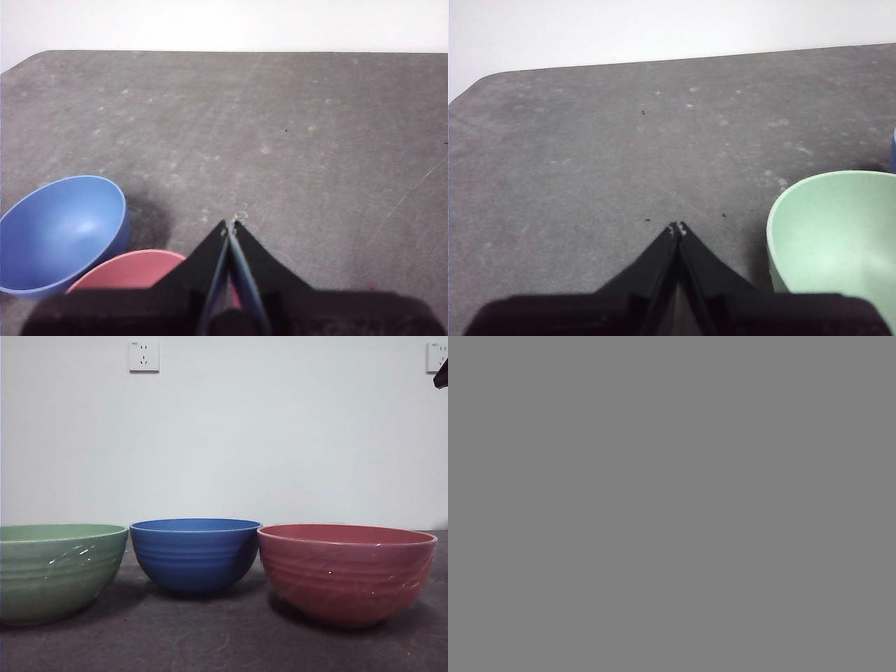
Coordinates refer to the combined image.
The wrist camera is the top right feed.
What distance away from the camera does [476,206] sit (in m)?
0.342

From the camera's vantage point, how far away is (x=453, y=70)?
69.4 centimetres

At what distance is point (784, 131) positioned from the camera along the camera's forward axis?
0.447 metres

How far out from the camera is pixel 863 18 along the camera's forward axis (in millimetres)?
739

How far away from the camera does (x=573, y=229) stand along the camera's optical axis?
308mm

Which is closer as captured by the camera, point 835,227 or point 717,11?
point 835,227

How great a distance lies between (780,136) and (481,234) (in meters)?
0.371

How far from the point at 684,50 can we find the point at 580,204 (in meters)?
0.518

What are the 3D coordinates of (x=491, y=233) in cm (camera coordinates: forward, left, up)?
(31.0, 18.0, -6.2)

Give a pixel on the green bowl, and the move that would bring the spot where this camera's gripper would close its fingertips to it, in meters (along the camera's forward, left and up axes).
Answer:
[836, 238], offset (0.115, -0.123, -0.028)

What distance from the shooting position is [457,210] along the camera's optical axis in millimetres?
338

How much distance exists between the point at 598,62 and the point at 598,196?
0.480m

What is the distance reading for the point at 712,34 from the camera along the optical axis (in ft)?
2.370

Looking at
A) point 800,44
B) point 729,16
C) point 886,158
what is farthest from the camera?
point 800,44

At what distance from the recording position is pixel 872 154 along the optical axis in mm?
391

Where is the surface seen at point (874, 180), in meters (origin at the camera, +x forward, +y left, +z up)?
(0.235, -0.145, -0.009)

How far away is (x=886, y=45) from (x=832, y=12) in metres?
0.162

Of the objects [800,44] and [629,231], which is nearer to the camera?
[629,231]
